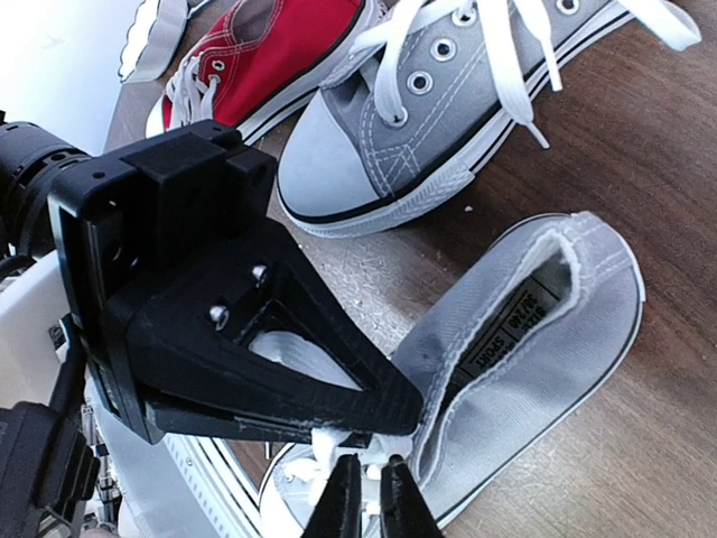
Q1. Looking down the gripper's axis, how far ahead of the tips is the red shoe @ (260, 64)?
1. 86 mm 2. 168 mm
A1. 2. 168 mm

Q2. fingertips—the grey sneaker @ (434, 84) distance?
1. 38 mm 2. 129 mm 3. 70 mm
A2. 2. 129 mm

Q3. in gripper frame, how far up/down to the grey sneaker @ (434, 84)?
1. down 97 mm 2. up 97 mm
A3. 2. up 97 mm

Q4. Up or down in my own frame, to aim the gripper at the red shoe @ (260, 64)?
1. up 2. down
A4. 1. up

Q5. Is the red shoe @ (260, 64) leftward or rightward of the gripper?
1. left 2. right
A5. 1. left

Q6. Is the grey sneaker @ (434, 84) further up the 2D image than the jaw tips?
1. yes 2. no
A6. 1. yes

